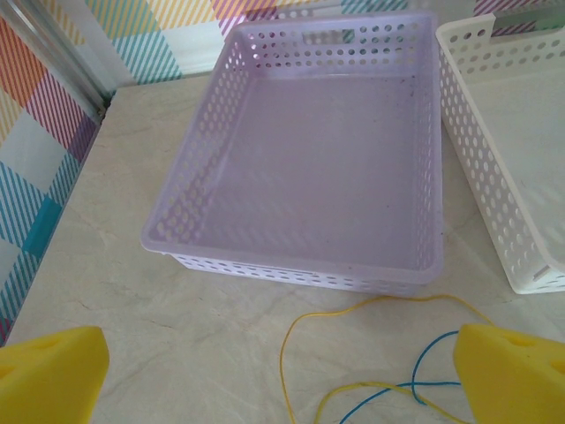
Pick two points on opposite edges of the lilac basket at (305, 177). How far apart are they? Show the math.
Physical size ≈ 25.1 cm
Edges: (176, 157), (439, 153)
Size in the image = √((439 - 176)² + (157 - 153)²) = 263 px
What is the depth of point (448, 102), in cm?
37.3
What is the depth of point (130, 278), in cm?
39.0
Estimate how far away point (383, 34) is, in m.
0.430
